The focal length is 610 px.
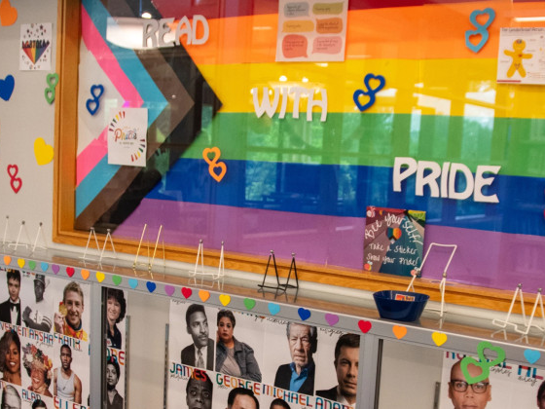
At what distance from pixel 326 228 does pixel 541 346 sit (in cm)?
87

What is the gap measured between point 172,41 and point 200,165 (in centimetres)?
56

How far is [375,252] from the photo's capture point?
7.24ft

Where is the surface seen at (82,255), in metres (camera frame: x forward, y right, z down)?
(2.90, -0.89, 0.24)

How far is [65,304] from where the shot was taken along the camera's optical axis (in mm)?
2783

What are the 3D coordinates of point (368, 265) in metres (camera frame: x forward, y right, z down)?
(2.22, 0.35, 0.22)

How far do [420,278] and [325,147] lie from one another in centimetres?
59

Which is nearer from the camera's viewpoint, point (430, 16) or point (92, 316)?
point (430, 16)

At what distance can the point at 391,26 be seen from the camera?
2176 millimetres

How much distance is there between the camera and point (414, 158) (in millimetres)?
2138

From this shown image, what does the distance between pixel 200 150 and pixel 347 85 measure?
71 cm

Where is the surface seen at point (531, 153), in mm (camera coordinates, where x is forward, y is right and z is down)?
(1949, 828, -163)

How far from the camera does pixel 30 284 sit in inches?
115

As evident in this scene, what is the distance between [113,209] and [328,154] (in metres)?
1.12

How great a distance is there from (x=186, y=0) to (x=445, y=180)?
1351 millimetres

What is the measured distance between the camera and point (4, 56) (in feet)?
10.4

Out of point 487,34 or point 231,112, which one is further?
point 231,112

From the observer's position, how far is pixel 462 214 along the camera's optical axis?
206 centimetres

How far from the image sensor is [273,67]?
2403 millimetres

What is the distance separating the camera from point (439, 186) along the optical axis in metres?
2.09

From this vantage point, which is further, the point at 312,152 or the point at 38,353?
the point at 38,353
